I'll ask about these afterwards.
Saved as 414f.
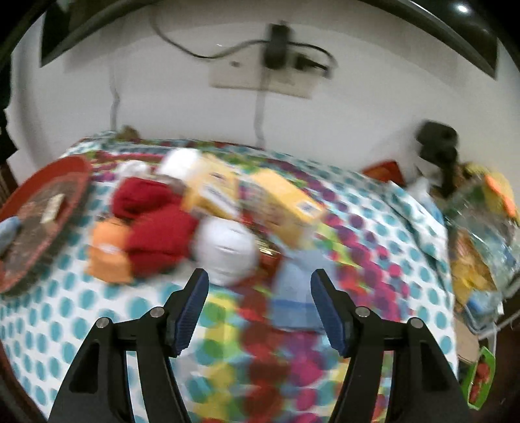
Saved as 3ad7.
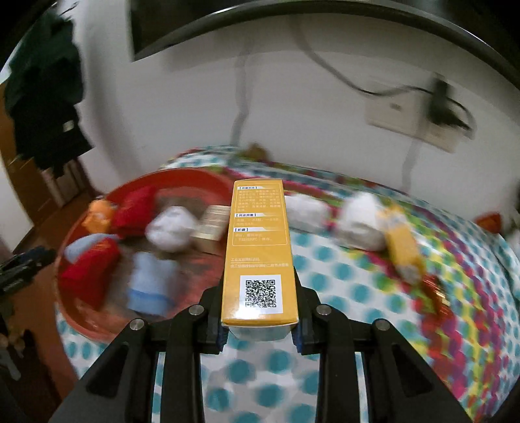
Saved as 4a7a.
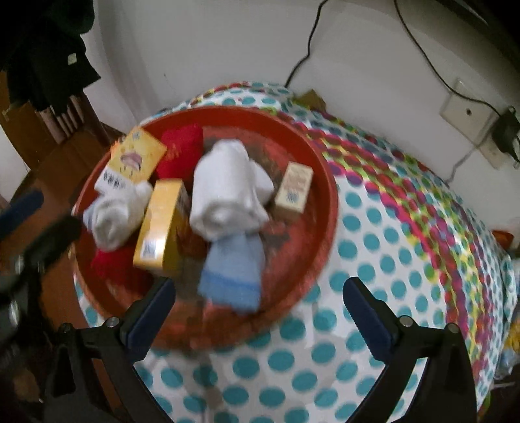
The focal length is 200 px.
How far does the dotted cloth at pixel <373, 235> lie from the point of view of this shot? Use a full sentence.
The distance between the camera and the dotted cloth at pixel <373, 235> comes out to 191 mm.
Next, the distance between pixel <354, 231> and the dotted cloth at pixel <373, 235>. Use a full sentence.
distance from pixel <354, 231> to the dotted cloth at pixel <373, 235> is roughly 25 mm
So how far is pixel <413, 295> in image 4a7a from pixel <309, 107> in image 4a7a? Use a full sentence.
The segment joining pixel <413, 295> in image 4a7a and pixel <309, 107> in image 4a7a has a length of 317 mm.
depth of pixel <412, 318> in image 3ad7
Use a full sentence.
Pixel <412, 318> in image 3ad7 has a depth from the camera of 142 mm.
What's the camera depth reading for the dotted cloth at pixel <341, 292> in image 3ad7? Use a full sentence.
The camera is separated from the dotted cloth at pixel <341, 292> in image 3ad7 by 179 mm.
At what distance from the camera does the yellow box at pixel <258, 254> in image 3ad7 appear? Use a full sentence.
The camera sees the yellow box at pixel <258, 254> in image 3ad7 at a depth of 94 mm.
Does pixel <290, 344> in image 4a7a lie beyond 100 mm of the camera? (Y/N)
Y.
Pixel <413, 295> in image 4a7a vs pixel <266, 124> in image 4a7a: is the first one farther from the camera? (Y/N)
N.
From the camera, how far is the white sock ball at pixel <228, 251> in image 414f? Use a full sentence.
From where the picture was taken, the white sock ball at pixel <228, 251> in image 414f is about 136 mm away.
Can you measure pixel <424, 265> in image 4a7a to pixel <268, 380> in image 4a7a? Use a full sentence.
The estimated distance from pixel <268, 380> in image 4a7a to pixel <424, 265> in image 4a7a is 207 mm.
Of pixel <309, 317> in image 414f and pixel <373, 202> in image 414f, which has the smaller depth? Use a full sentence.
In the depth comparison of pixel <309, 317> in image 414f and pixel <373, 202> in image 414f, the closer one is pixel <309, 317> in image 414f.
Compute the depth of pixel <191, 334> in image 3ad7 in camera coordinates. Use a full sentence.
The estimated depth of pixel <191, 334> in image 3ad7 from the camera is 64 mm.
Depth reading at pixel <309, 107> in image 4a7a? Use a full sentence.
The distance from the camera to pixel <309, 107> in image 4a7a is 294 mm.
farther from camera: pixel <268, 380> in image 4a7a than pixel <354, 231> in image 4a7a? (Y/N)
N.
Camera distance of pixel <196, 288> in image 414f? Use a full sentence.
The camera depth at pixel <196, 288> in image 414f is 92 mm.
